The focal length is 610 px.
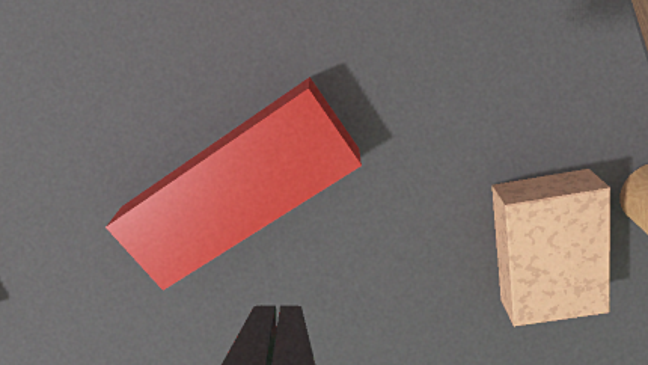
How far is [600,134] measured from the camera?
27.9 cm

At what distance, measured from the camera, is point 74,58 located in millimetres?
266

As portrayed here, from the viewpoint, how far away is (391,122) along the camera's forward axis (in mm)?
277

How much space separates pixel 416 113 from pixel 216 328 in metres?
0.152

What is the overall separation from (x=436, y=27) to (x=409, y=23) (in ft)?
0.038

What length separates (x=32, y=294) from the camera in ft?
1.020

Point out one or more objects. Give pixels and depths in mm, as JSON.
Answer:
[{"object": "block", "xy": [237, 186], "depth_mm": 264}, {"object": "box", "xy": [553, 246], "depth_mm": 271}]

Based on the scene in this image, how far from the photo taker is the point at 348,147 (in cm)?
25.7

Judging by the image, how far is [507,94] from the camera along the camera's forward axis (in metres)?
0.272

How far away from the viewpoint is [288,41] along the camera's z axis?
10.38 inches

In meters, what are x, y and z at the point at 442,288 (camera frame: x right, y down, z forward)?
(0.060, 0.054, 0.309)

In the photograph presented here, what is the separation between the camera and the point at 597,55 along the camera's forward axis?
0.266 m

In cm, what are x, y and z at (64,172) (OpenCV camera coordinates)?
(-12.3, -0.5, 28.6)

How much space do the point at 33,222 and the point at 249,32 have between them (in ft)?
0.468
